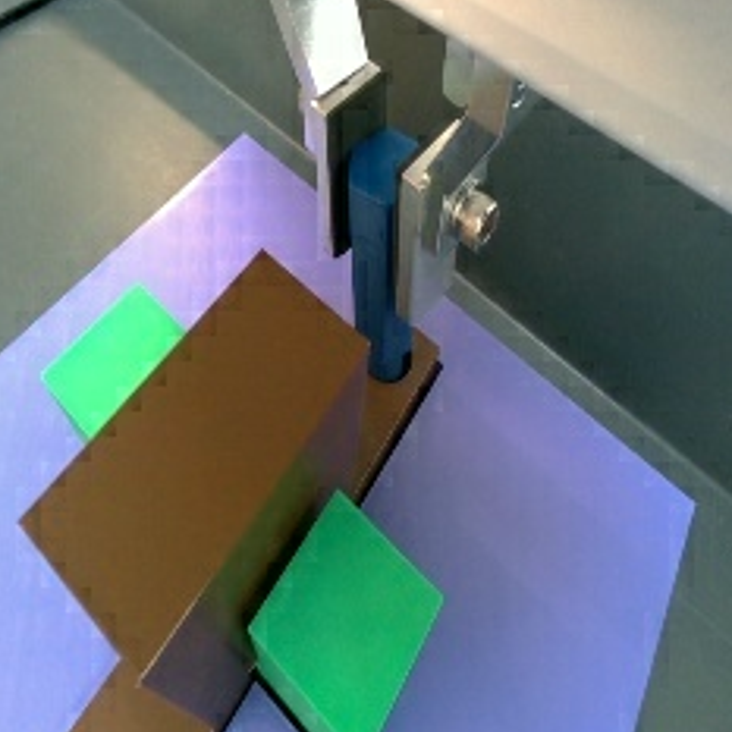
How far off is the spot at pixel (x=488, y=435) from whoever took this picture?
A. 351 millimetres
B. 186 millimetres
B.
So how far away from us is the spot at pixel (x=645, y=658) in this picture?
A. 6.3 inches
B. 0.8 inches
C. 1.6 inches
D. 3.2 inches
A.
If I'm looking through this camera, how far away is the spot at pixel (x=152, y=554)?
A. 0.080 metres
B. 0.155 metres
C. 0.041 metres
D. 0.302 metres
A.
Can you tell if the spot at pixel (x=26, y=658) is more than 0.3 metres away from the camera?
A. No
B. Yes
A.
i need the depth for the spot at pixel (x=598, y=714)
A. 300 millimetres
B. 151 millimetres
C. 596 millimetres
B.
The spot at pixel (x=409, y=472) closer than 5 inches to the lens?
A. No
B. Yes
A.
